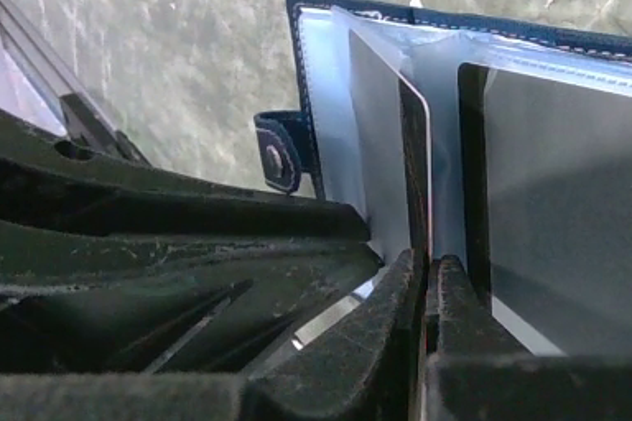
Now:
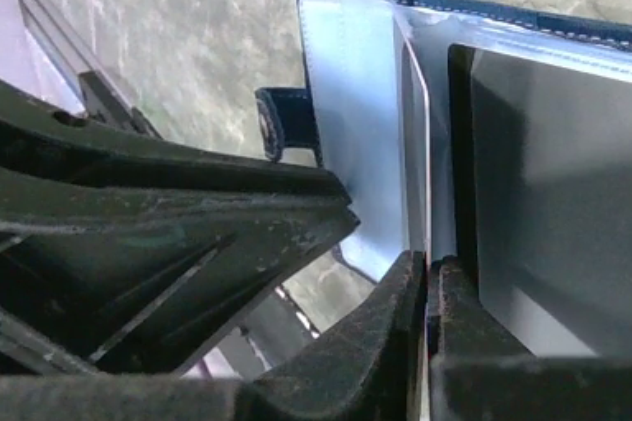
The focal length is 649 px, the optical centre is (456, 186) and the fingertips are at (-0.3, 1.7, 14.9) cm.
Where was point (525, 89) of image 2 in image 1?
[544, 110]
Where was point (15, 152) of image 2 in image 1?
[14, 189]
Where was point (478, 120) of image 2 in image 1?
[489, 143]
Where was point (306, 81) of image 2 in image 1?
[302, 103]
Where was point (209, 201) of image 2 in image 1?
[223, 248]
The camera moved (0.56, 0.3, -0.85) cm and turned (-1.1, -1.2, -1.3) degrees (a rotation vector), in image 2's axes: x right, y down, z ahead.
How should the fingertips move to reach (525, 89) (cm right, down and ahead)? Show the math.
Match in image 1: (544, 110)
Lens distortion: small
Corrected for the turn = (544, 110) rotated by (1.1, 1.2, 1.3) degrees = (560, 99)
Parallax in x = 560 - 525 = 35 px
Pixels from centre = 560 - 456 = 104 px
Depth = (focal length * move right - pixels from centre * move ahead) / parallax = (649 * 0.56 - 104 * (-0.85)) / 35 = (363.44 - (-88.4)) / 35 = 451.84 / 35 = 12.9 cm
Right of the camera = (x - centre x) * depth / focal length = (525 - 456) * 12.9 / 649 = 1.4 cm
Down from the camera = (y - centre y) * depth / focal length = (89 - 186) * 12.9 / 649 = -1.9 cm
From the fingertips = (right, down, depth) - fingertips = (1.4, -1.9, 12.9) - (-0.3, 1.7, 14.9) = (1.7, -3.6, -2.0) cm
Would closing now pinch that exact spot? no
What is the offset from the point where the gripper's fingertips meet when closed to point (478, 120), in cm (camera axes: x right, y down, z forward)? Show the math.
Match in image 1: (489, 143)
Lens distortion: small
Corrected for the turn = (489, 143) rotated by (1.1, 1.2, 1.3) degrees = (504, 131)
Parallax in x = 504 - 478 = 26 px
Pixels from centre = 504 - 456 = 48 px
Depth = (focal length * move right - pixels from centre * move ahead) / parallax = (649 * 0.56 - 48 * (-0.85)) / 26 = (363.44 - (-40.8)) / 26 = 404.24 / 26 = 15.5 cm
Right of the camera = (x - centre x) * depth / focal length = (478 - 456) * 15.5 / 649 = 0.5 cm
Down from the camera = (y - centre y) * depth / focal length = (120 - 186) * 15.5 / 649 = -1.6 cm
From the fingertips = (right, down, depth) - fingertips = (0.5, -1.6, 15.5) - (-0.3, 1.7, 14.9) = (0.8, -3.3, 0.6) cm
Would closing now pinch that exact spot? no
